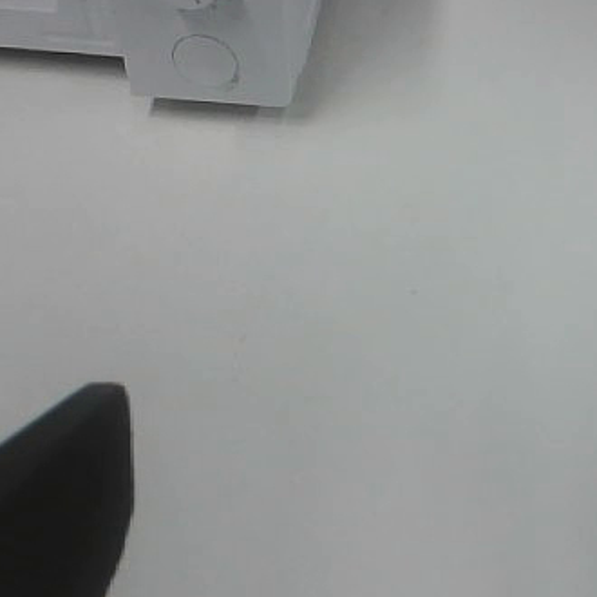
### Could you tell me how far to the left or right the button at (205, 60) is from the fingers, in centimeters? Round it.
left 11 centimeters

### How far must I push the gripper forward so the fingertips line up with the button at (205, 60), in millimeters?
396 millimeters

